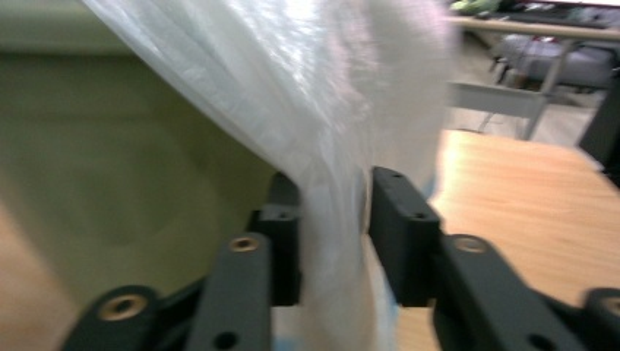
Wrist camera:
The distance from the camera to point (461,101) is 1.83 m.
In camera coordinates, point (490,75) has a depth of 3.69 m.
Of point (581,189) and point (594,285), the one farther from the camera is point (581,189).
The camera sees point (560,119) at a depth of 2.59 m.
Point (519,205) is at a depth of 0.37 m.
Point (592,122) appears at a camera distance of 1.74 m.
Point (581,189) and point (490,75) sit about 3.92 m from each other.
